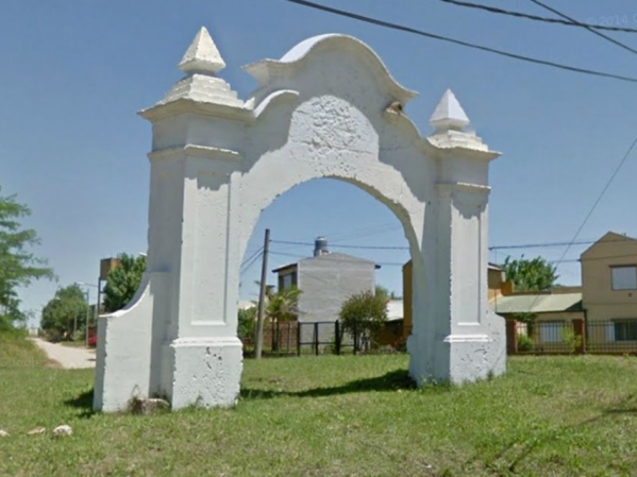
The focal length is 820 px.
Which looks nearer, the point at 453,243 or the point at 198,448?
the point at 198,448

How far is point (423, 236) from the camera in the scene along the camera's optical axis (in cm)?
1270

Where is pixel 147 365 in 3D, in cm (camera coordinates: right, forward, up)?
(-210, 1010, -157)

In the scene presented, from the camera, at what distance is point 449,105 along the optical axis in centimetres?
1346

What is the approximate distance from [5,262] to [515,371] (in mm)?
18297

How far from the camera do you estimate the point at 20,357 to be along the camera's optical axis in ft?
99.6

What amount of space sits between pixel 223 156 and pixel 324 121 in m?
1.84

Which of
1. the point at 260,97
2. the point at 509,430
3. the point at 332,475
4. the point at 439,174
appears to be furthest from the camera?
the point at 439,174

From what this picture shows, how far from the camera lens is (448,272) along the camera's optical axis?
12.8 meters

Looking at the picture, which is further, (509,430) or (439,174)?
(439,174)

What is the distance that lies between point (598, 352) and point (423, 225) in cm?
2022

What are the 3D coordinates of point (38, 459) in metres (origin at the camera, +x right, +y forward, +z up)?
(-2.65, 7.81, -2.09)

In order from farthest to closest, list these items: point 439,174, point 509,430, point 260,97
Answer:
point 439,174 → point 260,97 → point 509,430

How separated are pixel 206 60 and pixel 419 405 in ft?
17.4

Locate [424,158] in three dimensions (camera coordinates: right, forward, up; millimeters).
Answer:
(1674, 12790, 1256)

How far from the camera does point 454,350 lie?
12.5 metres

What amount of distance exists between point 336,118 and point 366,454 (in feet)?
17.1

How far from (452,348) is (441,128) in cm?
364

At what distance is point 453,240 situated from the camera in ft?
42.0

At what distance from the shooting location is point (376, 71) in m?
12.2

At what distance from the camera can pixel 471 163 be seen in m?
13.2

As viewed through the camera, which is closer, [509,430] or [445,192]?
[509,430]

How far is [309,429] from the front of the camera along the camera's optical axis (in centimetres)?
909
